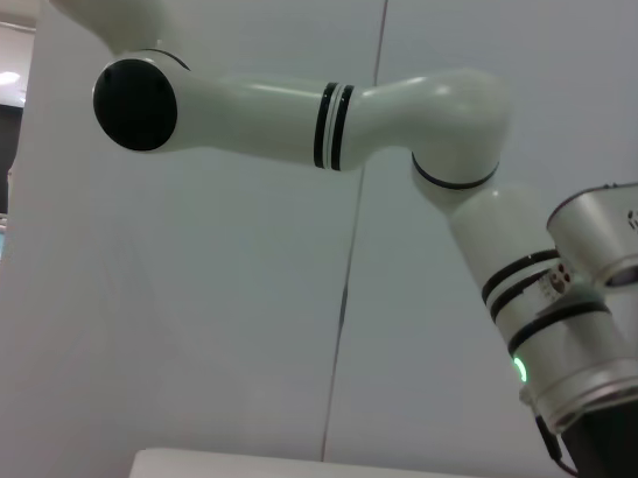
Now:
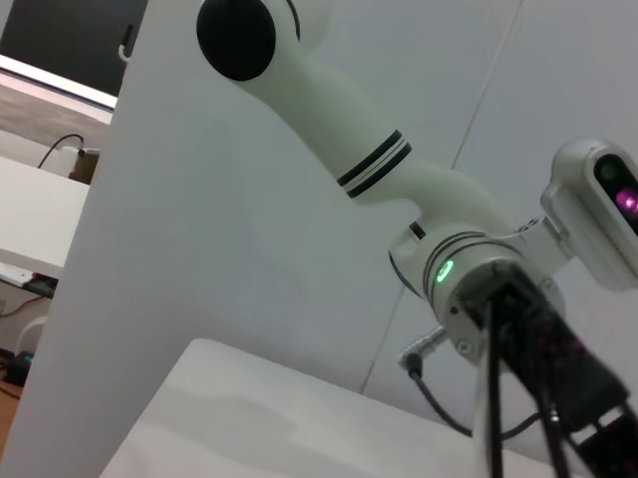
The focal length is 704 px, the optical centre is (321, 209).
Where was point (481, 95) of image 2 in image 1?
hidden
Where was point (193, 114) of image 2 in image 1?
[91, 218]
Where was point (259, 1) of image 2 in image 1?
[156, 68]
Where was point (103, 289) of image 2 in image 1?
[26, 426]
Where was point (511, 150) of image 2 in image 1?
[407, 186]
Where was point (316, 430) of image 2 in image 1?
out of view
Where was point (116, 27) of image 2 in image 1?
out of view
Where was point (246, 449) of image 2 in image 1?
out of view
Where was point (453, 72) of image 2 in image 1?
hidden
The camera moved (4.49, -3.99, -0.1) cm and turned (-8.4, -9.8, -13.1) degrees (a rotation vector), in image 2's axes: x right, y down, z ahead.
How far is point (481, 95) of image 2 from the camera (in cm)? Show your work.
Match in image 1: hidden, so can't triangulate
Estimated depth ≈ 78.4 cm
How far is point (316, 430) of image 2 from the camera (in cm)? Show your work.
Match in image 1: out of view, so can't triangulate
Estimated depth ≈ 70.7 cm
